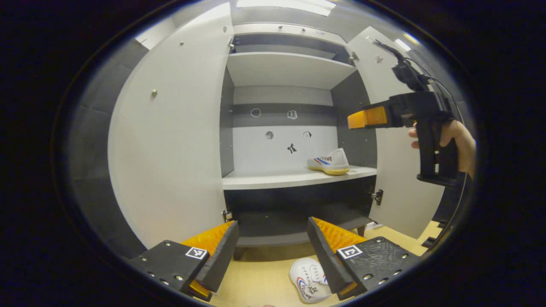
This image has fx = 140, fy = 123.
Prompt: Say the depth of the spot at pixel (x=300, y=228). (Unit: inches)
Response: It's about 15.3 inches away.

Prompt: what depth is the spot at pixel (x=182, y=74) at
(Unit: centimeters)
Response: It's about 13.7 centimeters away.

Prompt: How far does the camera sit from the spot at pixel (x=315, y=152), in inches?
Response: That's 27.9 inches.

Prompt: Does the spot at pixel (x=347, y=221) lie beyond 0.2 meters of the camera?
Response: yes

